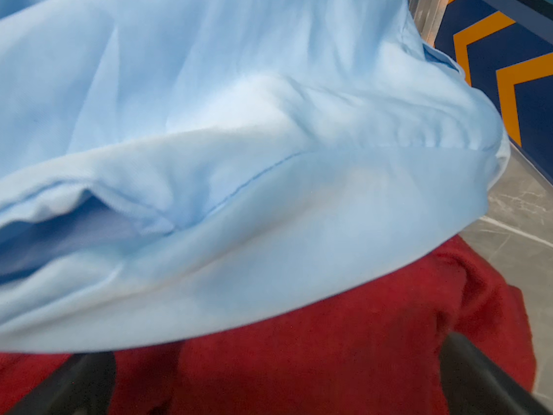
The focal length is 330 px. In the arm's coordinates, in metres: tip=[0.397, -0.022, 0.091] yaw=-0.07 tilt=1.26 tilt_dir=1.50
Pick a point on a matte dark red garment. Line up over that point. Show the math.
Matte dark red garment: pixel (311, 386)
Going straight down, the gripper lands at: (272, 354)
Error right in the picture ≈ 0.011 m
Error up in the picture ≈ -0.004 m
Picture right, in the arm's axes = (cos(yaw), sin(yaw)) = (cos(-0.07), sin(-0.07)) = (0.998, -0.070)
Picture up, in the arm's axes = (-sin(yaw), cos(yaw)) = (0.070, 0.998)
Move = error right · picture right + error up · picture up = 0.011 · (0.998, -0.070) + (-0.004) · (0.070, 0.998) = (0.011, -0.005) m
Target = tip + move = (0.397, -0.022) + (0.011, -0.005) = (0.408, -0.027) m
Length of the move = √(0.011² + (-0.005)²) = 0.012 m
Already lined up (within 0.02 m)? 0.012 < 0.02, so yes
